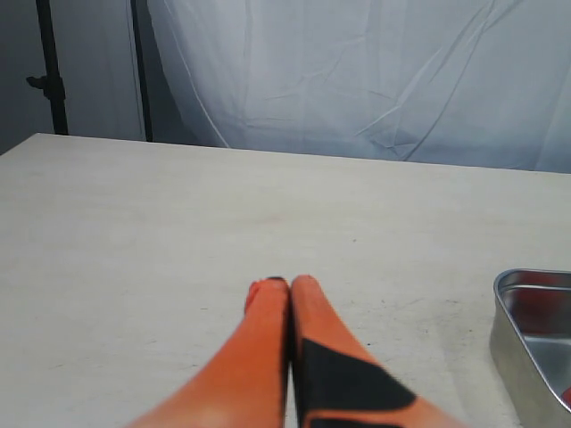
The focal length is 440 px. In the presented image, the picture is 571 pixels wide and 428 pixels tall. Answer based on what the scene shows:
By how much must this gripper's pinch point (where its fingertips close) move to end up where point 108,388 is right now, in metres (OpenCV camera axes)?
(-0.122, 0.102, 0.185)

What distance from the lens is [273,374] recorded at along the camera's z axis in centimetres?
7.2

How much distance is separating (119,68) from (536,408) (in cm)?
96.8

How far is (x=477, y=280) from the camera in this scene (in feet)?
1.42

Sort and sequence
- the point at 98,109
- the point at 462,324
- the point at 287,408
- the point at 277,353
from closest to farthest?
the point at 277,353 < the point at 287,408 < the point at 462,324 < the point at 98,109

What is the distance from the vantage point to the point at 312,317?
0.09 m

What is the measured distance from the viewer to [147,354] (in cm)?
33.1

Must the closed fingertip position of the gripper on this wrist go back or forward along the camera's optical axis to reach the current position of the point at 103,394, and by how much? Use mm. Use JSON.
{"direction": "forward", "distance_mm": 181}

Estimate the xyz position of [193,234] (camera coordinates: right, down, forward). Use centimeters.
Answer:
(-9.7, 4.4, 46.8)

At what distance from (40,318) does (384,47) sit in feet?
1.80

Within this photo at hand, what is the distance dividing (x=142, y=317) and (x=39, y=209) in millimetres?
222

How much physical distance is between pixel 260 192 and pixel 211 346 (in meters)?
0.25

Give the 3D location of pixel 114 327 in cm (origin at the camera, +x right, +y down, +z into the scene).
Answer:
(-13.4, 10.6, 35.1)

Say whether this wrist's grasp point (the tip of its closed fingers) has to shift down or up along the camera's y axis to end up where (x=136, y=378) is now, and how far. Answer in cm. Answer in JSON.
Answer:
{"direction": "down", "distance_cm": 9.9}

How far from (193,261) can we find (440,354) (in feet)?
0.77

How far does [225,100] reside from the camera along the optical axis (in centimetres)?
71.3

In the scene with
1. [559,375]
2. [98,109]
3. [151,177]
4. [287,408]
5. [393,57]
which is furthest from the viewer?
[98,109]

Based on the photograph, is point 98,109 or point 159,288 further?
point 98,109

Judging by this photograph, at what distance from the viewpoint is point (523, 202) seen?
578mm

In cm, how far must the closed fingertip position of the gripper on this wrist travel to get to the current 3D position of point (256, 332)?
3.4

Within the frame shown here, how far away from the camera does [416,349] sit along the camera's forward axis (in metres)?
0.35

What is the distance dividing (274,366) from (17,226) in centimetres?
47.7

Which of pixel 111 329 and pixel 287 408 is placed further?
pixel 111 329

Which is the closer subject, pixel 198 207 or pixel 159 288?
pixel 159 288

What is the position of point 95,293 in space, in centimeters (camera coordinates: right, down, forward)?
(-16.3, 8.7, 38.3)

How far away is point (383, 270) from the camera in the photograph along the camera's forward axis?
0.43 metres

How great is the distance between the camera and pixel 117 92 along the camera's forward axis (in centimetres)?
100.4
